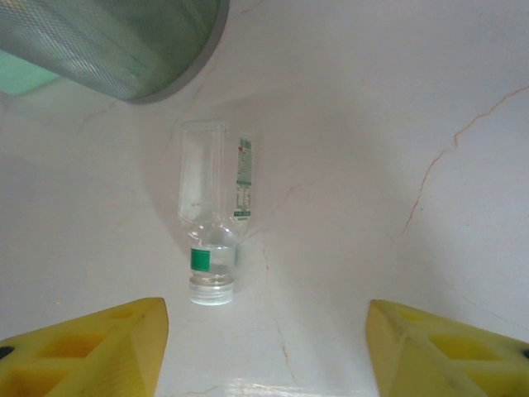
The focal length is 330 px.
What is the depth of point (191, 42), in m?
0.34
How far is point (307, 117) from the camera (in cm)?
30.6
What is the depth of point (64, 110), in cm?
46.6
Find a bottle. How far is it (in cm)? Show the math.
Pixel: (216, 179)
Endpoints: (210, 305), (218, 120)
Apparent size = √((218 − 210)² + (305 − 120)²) = 185 px
True size ≈ 16.6 cm
Depth = focal length × true size / apparent size = 330 × 16.6 / 185 = 29.6 cm
